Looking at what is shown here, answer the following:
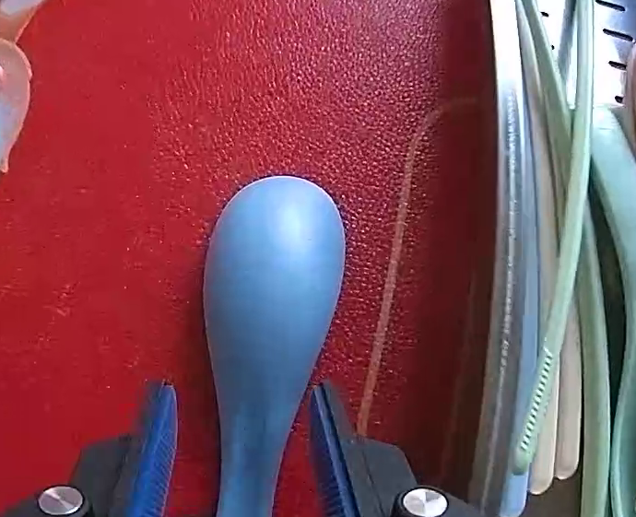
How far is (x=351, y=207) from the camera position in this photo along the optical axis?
165 millimetres

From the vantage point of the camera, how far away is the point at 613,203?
0.483 ft

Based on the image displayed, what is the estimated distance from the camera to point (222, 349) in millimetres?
138

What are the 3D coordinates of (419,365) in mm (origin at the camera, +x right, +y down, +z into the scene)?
(28, 29, 152)

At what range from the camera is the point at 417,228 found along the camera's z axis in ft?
0.536

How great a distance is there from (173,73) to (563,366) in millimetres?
151

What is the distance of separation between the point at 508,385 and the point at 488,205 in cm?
6.7

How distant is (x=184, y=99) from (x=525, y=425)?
138mm

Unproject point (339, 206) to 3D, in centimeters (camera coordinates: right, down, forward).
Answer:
(0.6, -1.5, 16.5)

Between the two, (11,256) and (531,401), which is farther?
(11,256)

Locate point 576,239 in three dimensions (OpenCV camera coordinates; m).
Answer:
(0.068, -0.005, 0.138)

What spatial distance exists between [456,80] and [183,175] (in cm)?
9.4

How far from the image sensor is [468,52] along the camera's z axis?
7.18 inches

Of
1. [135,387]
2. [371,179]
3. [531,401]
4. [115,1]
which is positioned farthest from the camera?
[115,1]

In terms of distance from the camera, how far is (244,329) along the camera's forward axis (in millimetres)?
136

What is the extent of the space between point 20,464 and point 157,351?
0.054 m

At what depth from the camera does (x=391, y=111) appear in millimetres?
175

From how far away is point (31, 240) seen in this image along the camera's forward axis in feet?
0.523

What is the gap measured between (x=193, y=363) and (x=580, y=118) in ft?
0.439

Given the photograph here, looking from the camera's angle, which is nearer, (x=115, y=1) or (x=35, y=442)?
(x=35, y=442)

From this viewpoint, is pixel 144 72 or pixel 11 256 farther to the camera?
pixel 144 72

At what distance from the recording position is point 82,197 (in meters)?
0.164

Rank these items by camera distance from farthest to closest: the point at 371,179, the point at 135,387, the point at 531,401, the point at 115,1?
the point at 115,1 > the point at 371,179 > the point at 135,387 > the point at 531,401
